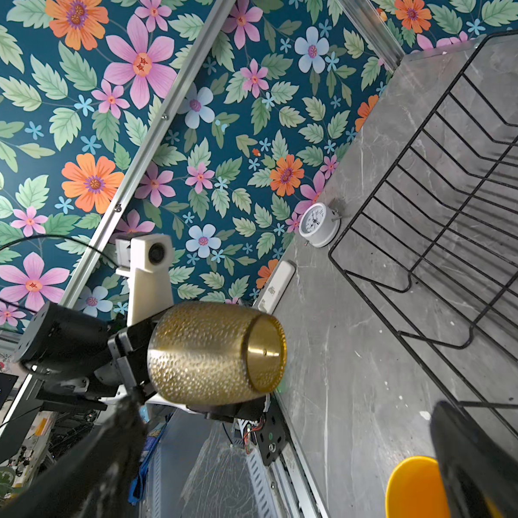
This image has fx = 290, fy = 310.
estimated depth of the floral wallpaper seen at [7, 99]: 53.8cm.
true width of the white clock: 8.9cm.
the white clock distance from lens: 63.6cm.
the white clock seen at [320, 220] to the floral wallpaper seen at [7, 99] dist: 63.7cm.
